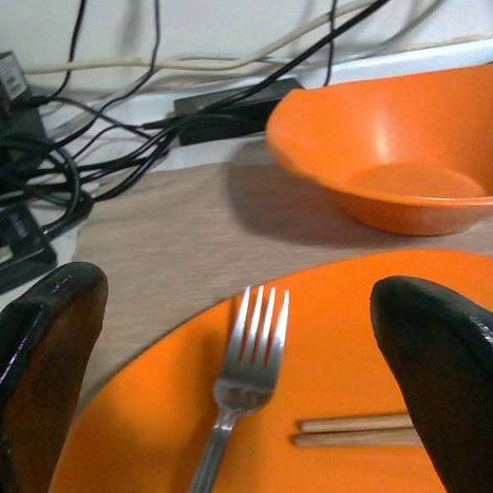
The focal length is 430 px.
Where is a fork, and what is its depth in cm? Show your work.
Location: (233, 380)
Opposite edges: (214, 391), (263, 405)
Size in the image = sqrt((263 - 214)**2 + (405 - 391)**2) = 51 px
Physical size ~ 2.1 cm
Distance from the camera = focal length * physical size / size in the image = 430 * 2.1 / 51 = 17.7 cm
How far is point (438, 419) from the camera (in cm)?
7.7
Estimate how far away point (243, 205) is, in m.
0.32
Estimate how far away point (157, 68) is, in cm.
44.1
